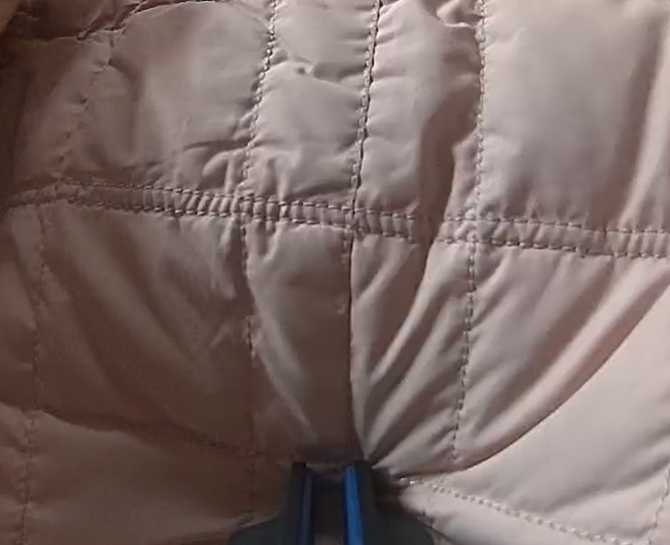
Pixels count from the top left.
1. The spot at pixel [132, 25]: more than 10 cm from the lens or not?
yes
2. depth from camera for the spot at pixel [27, 309]
13 cm
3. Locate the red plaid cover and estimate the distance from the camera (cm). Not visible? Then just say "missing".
missing
